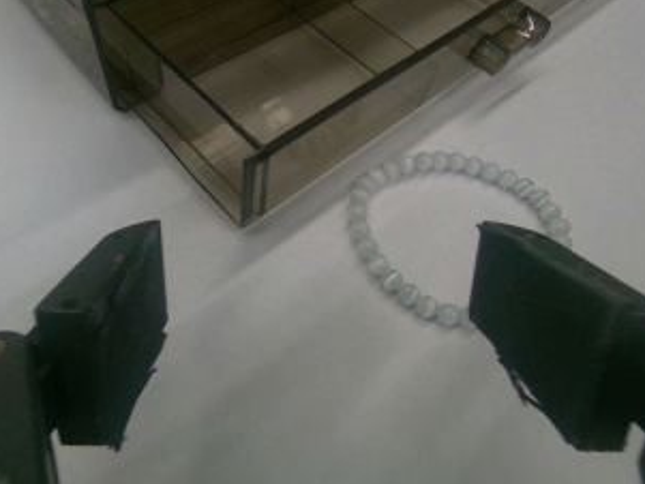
lens-to-surface at 391,144 distance (cm) ... 16
relative depth the surface at 476,463 wrt the surface at 581,268 (cm) ... 4
distance from camera to the surface at 9,328 (cm) ... 11
the surface at 363,343 camera range (cm) ... 12
viewer distance to the surface at 204,65 (cm) ... 17
range to the surface at 189,335 (cm) ... 12
distance from the surface at 189,335 to the surface at 476,463 (cm) ... 8
